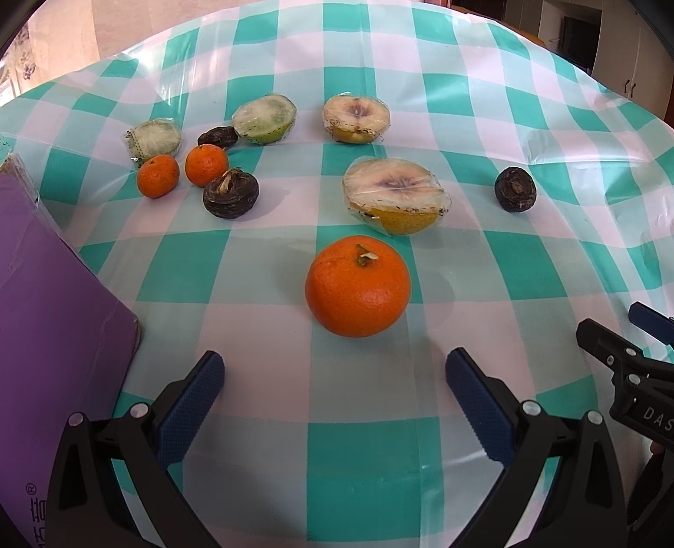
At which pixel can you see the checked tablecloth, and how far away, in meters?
(267, 279), 0.141 meters

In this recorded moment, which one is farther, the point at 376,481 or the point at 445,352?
the point at 445,352

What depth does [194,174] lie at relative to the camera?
0.587 feet

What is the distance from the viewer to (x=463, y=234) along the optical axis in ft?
0.531

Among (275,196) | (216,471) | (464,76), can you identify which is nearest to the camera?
(216,471)

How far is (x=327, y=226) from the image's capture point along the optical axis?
16.5cm

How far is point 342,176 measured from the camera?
19.8 cm

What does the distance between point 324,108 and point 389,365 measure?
8.71 inches

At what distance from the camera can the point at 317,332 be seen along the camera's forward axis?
0.124m

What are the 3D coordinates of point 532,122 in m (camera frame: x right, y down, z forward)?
(0.242, -0.190, 0.226)

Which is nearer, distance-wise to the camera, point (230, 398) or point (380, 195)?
point (230, 398)

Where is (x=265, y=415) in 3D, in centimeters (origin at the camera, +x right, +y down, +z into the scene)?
(-3.1, 6.0, 10.0)

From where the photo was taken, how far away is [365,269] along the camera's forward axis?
0.101 metres

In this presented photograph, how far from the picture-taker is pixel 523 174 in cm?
16.8

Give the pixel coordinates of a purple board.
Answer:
[41, 305]

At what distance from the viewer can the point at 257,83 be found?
0.237 meters

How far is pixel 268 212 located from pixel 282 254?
0.040 meters

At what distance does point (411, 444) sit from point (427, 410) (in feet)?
0.054

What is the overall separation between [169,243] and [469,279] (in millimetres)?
195
